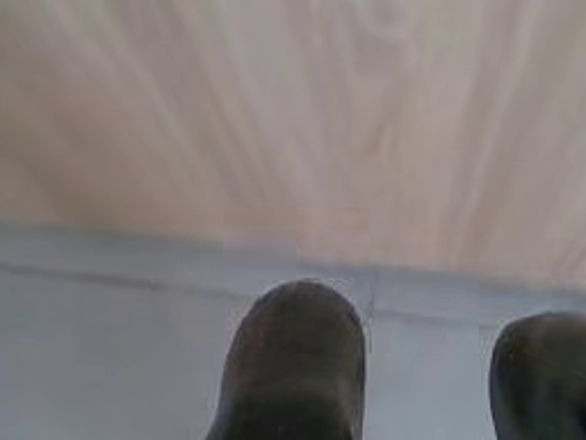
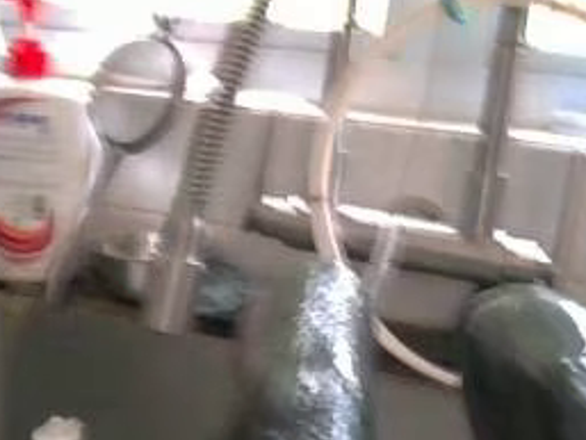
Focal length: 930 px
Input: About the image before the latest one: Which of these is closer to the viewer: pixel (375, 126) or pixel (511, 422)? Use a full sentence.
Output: From the camera's viewpoint, the closer of pixel (375, 126) and pixel (511, 422) is pixel (511, 422).
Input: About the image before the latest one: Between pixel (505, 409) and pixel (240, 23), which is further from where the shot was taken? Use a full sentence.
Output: Checking pixel (240, 23) against pixel (505, 409), the farther from the camera turns out to be pixel (240, 23).
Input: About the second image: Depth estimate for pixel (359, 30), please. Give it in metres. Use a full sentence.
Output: Judging by eye, pixel (359, 30) is 0.534 meters from the camera.
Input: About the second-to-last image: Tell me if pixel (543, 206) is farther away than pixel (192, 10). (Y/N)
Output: Y.
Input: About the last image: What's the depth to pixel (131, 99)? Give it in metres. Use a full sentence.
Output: From the lens, pixel (131, 99) is about 0.627 meters away.
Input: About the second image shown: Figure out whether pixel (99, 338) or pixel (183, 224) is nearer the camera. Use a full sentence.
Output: The nearer to the camera, of pixel (183, 224) and pixel (99, 338), is pixel (183, 224).
